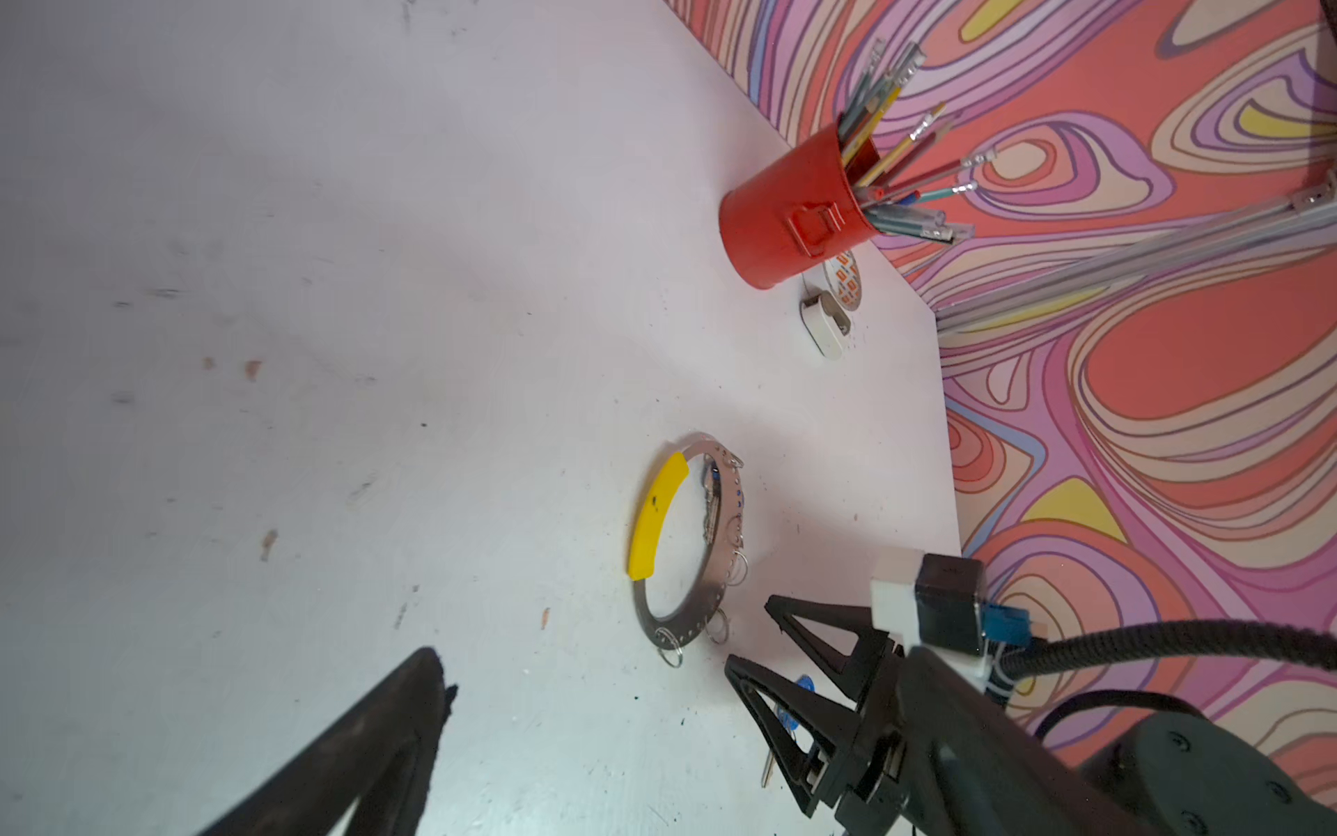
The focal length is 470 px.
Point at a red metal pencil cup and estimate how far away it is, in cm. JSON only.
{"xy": [791, 219], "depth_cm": 37.0}
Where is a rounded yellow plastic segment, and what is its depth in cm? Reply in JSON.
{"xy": [670, 477], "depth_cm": 30.9}
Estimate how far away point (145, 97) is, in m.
0.178
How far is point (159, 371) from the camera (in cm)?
16.7
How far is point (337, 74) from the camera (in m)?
0.226
